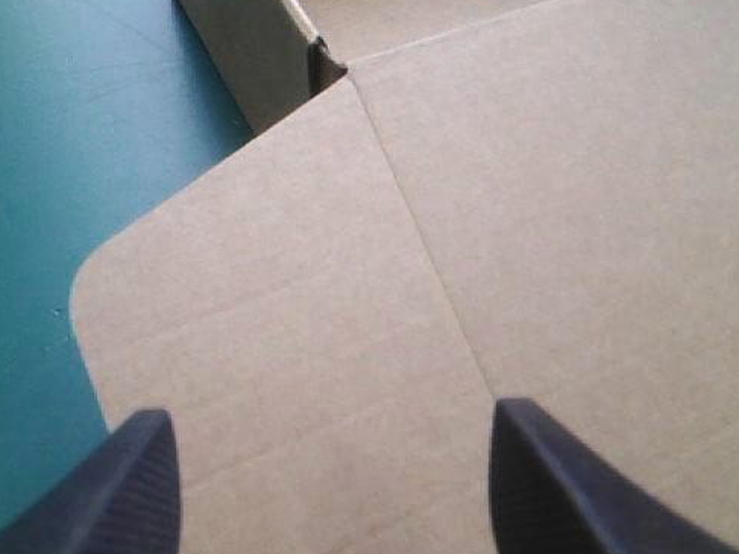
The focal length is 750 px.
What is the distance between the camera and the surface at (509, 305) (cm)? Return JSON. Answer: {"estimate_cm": 21.1}
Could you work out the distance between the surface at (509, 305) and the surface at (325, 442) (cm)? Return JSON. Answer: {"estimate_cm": 6.4}
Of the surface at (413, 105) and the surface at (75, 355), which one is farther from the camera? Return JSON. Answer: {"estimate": "surface at (75, 355)"}
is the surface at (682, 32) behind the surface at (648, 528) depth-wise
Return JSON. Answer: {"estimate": true}
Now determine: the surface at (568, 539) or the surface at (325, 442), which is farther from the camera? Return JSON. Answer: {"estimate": "surface at (325, 442)"}
